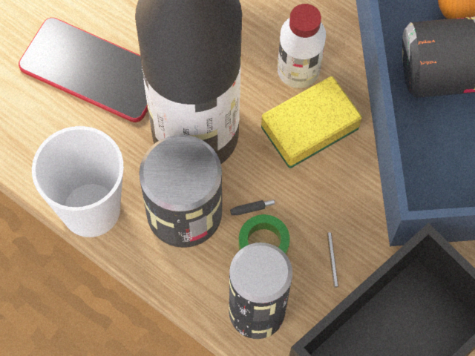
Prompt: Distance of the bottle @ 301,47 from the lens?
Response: Around 42.4in.

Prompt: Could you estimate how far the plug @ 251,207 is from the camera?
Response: The camera is 43.0in from the plug @ 251,207.

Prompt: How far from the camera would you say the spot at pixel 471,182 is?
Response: 43.7in.

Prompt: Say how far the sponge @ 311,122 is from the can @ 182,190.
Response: Around 7.1in.

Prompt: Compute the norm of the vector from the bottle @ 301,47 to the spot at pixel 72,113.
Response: About 9.7in, straight-line.

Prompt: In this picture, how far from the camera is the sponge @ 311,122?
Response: That's 43.5in.

